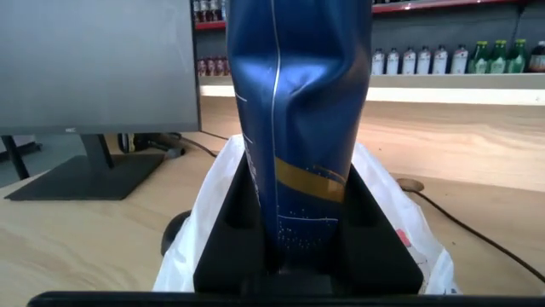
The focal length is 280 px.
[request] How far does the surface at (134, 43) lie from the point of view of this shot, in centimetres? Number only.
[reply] 48.2
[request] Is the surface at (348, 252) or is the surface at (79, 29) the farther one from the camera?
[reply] surface at (79, 29)
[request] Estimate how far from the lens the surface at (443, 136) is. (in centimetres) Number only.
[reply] 45.5
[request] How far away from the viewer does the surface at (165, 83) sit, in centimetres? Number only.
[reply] 48.4
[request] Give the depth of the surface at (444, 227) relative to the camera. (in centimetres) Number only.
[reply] 37.8
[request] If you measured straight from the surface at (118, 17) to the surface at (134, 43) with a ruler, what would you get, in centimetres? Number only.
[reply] 4.8
